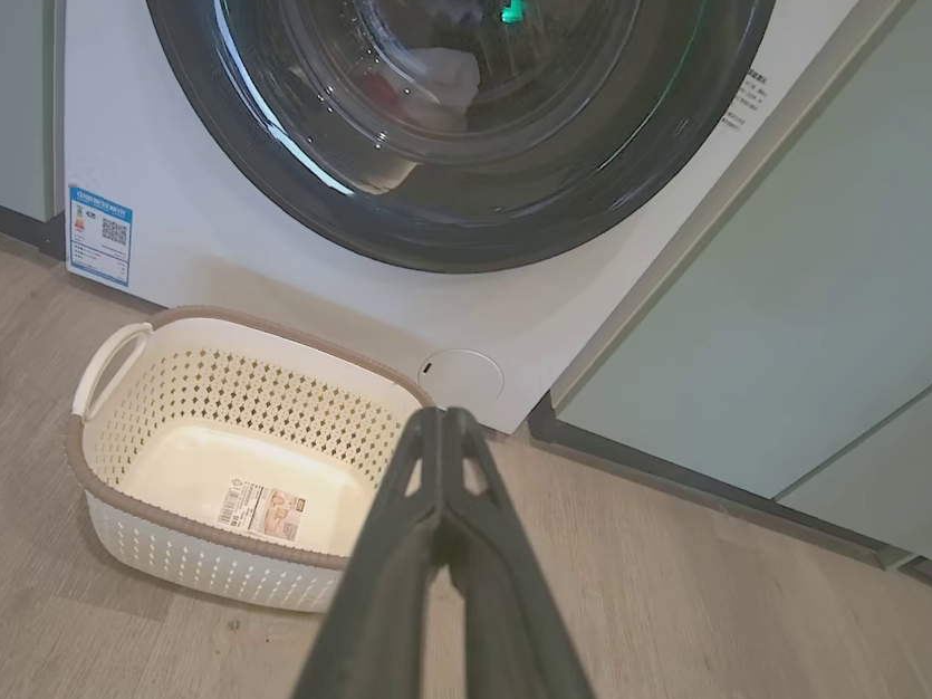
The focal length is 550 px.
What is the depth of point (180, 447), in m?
0.577
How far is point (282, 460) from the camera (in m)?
0.618
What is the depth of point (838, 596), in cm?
91.1
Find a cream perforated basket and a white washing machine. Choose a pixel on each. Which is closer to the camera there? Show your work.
Cream perforated basket: at (240, 421), depth ≈ 61.3 cm
White washing machine: at (394, 159), depth ≈ 51.2 cm
Depths: 51.2 < 61.3
Closer to the camera: white washing machine
